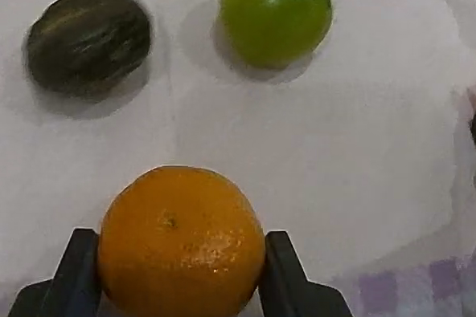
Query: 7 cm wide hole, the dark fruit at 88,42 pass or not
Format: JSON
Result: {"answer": true}
